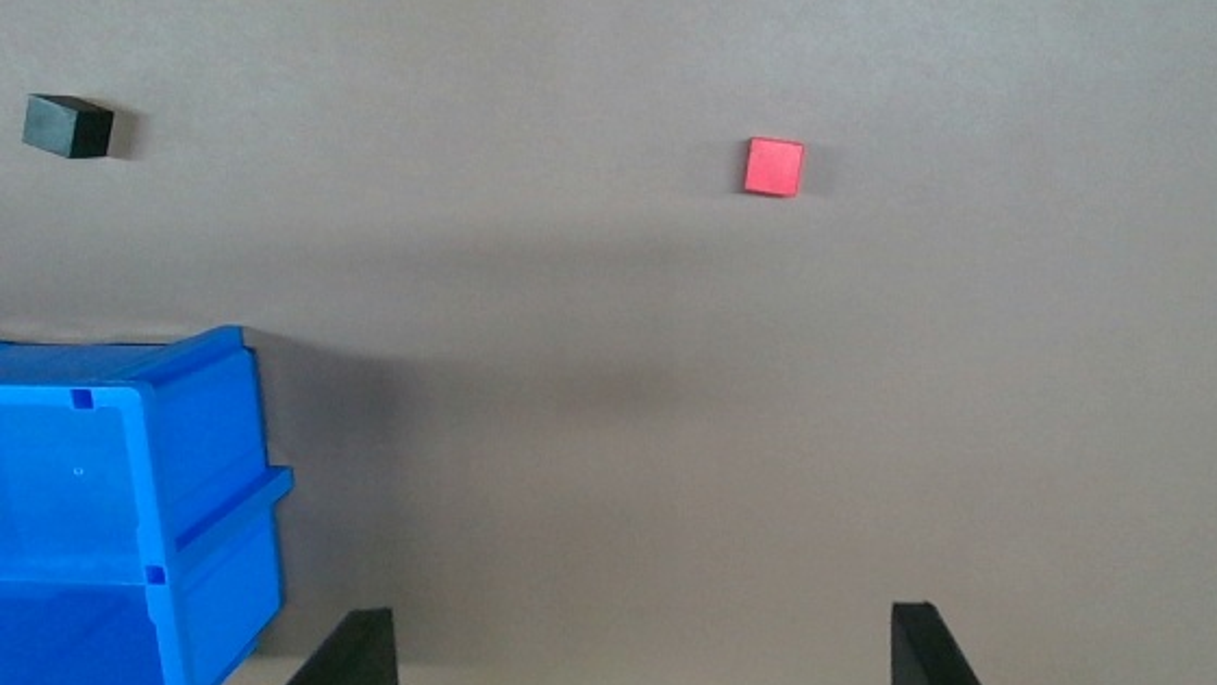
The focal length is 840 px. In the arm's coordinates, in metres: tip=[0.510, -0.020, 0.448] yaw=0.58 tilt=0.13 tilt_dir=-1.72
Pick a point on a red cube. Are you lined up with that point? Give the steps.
Red cube: pixel (770, 166)
Going straight down, the gripper lands at: (735, 263)
Error right in the image ≈ 0.024 m
Error up in the image ≈ 0.070 m
Image right, in the arm's axes = (cos(yaw), sin(yaw)) = (cos(0.58), sin(0.58)) = (0.836, 0.548)
Image up, in the arm's axes = (-sin(yaw), cos(yaw)) = (-0.548, 0.836)
Move = error right × image right + error up × image up = 0.024 × (0.836, 0.548) + 0.070 × (-0.548, 0.836) = (-0.018, 0.072) m
New position = tip + move = (0.510, -0.020) + (-0.018, 0.072) = (0.492, 0.052) m
Distance to move = √((-0.018)² + 0.072²) = 0.074 m
Lined up (within 0.02 m)? 0.074 ≥ 0.02, so no
